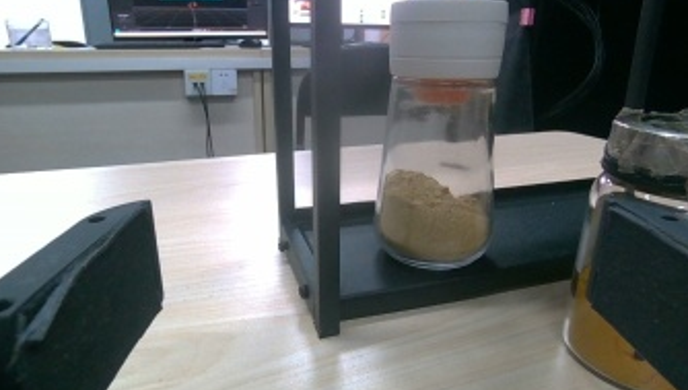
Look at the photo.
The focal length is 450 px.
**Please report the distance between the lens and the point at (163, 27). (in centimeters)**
173.3 cm

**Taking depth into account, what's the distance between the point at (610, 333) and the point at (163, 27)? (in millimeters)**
1879 mm

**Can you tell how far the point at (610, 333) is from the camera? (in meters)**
0.218 m

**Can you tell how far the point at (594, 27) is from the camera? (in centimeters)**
149.6 cm

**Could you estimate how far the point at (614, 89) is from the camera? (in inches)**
58.0 in

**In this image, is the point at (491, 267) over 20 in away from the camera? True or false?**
false

